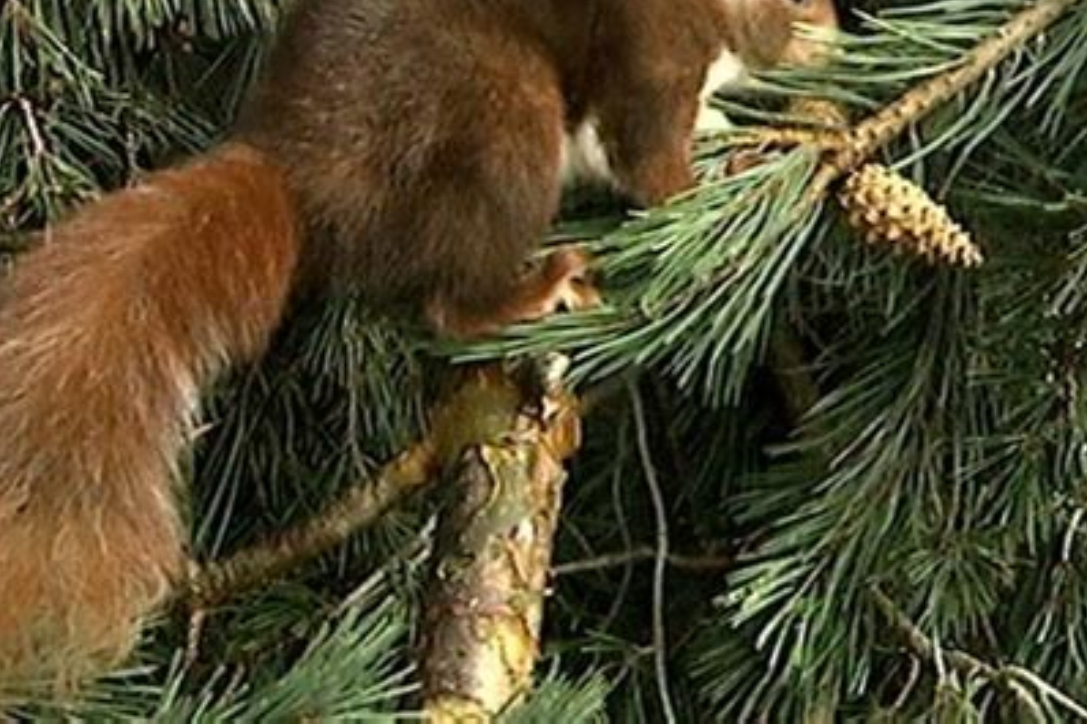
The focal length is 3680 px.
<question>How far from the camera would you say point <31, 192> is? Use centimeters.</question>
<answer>I'd estimate 117.4 cm.</answer>
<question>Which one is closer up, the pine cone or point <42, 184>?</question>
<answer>The pine cone is the nearer one.</answer>
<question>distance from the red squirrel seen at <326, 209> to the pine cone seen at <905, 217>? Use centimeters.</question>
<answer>Looks like 16.8 cm.</answer>
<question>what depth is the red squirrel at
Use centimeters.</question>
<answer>102.6 cm, roughly.</answer>
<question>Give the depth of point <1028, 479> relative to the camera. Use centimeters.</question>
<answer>About 111.8 cm.</answer>
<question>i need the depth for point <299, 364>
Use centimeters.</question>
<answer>Its depth is about 124.1 cm.</answer>
